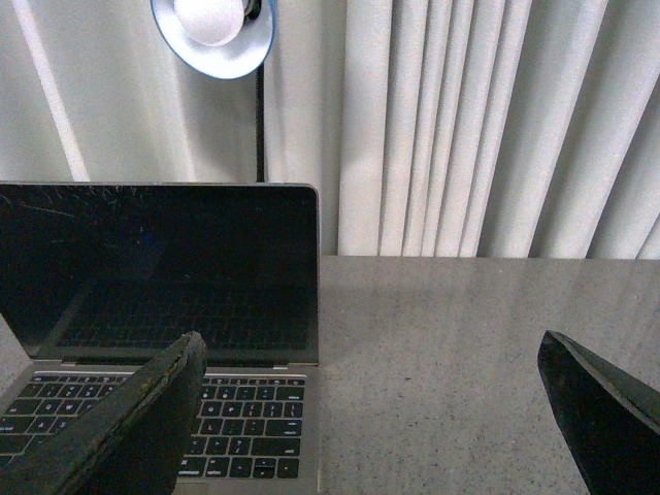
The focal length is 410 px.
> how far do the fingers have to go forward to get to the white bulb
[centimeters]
Approx. 32.9 cm.
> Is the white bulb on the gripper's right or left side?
For the white bulb, it's left.
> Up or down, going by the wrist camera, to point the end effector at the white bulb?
In the picture, up.
